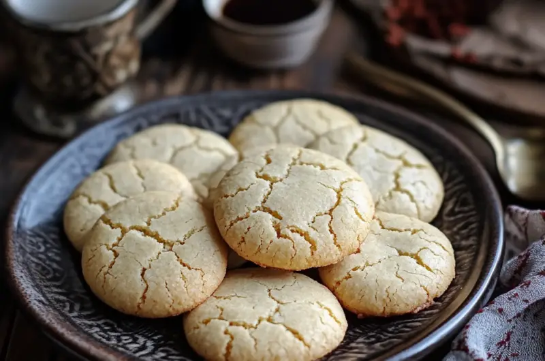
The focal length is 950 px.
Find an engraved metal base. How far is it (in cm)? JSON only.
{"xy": [71, 119], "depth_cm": 54.7}
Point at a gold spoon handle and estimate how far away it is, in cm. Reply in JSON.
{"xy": [424, 95], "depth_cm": 53.5}
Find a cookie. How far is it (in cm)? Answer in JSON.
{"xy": [293, 209], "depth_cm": 39.2}
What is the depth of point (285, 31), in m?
0.566
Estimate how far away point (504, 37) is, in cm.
59.3
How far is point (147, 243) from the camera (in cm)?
39.6
